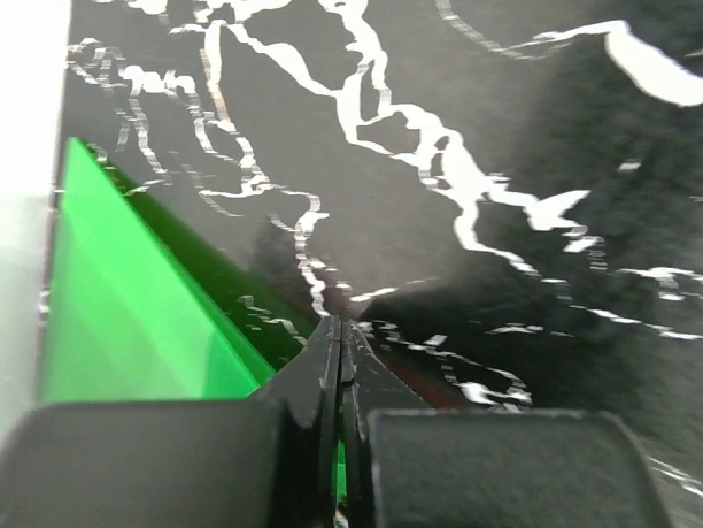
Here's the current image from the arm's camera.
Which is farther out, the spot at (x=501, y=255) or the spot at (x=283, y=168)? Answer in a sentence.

The spot at (x=283, y=168) lies farther out.

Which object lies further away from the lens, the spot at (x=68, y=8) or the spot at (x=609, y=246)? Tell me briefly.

Farther: the spot at (x=68, y=8)

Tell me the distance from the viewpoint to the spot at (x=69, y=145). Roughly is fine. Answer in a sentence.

The spot at (x=69, y=145) sits about 27 cm away.

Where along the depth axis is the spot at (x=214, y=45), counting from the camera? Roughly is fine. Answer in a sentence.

It's roughly 18 cm from the lens.

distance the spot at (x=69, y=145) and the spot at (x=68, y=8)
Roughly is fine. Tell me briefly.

Just about 7 cm.

